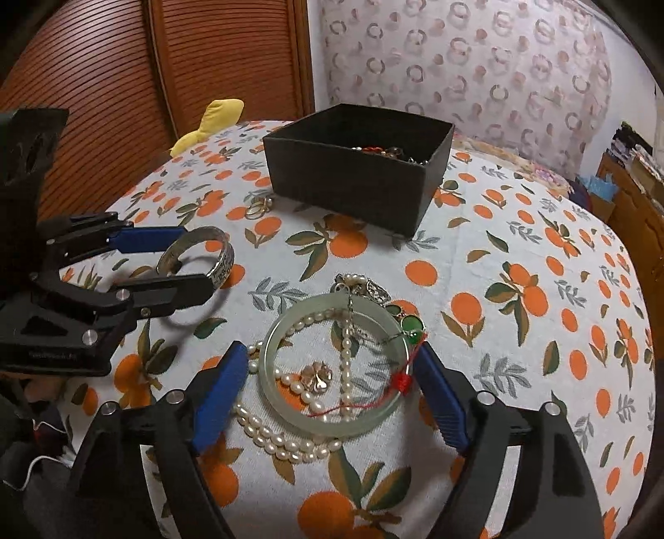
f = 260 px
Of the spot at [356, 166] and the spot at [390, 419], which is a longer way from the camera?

spot at [356, 166]

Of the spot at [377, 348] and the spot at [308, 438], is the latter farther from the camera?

no

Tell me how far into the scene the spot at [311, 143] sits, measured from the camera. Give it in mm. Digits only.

157

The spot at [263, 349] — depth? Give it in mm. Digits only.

119

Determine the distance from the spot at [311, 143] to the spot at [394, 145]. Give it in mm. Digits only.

124

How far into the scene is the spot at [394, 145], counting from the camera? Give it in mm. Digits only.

237

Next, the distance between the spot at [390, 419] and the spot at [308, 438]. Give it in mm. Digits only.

38

